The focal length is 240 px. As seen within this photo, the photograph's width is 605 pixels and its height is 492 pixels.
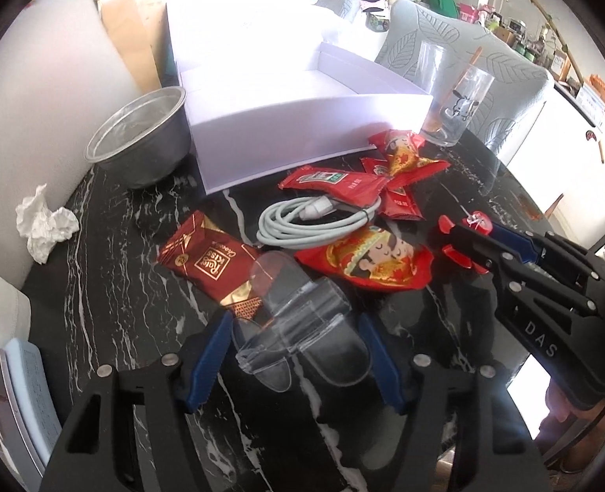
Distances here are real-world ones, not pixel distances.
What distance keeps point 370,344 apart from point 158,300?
0.121 m

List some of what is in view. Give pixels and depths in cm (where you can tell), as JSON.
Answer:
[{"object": "metal bowl", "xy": [144, 139], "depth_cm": 12.1}, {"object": "crumpled tissue", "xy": [42, 225]}, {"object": "dark chocolate packet", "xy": [215, 261], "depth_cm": 13.0}, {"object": "coiled white cable", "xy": [314, 229]}, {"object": "open white box", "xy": [305, 123], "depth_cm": 15.7}, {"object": "black marble table", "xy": [109, 269], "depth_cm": 13.1}]

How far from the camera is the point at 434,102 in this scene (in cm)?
18.9

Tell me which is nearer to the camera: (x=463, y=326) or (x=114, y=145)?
(x=463, y=326)

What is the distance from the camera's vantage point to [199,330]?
4.70 inches

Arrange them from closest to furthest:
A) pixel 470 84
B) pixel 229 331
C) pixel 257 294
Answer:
pixel 229 331, pixel 257 294, pixel 470 84

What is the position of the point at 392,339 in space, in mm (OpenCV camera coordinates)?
(36, 37, 87)

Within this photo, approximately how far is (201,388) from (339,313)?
6.8cm

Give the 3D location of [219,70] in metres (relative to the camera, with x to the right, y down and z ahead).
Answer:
(-0.114, -0.246, 0.258)

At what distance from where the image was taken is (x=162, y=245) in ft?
0.473

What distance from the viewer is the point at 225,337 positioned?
0.324ft

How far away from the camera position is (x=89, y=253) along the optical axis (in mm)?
135

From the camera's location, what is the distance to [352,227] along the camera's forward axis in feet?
0.397

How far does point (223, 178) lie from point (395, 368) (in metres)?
0.160

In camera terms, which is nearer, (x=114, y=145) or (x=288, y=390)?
(x=288, y=390)

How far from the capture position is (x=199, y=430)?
0.296 ft

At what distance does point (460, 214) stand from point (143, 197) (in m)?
0.271

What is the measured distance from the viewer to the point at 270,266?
0.405 feet
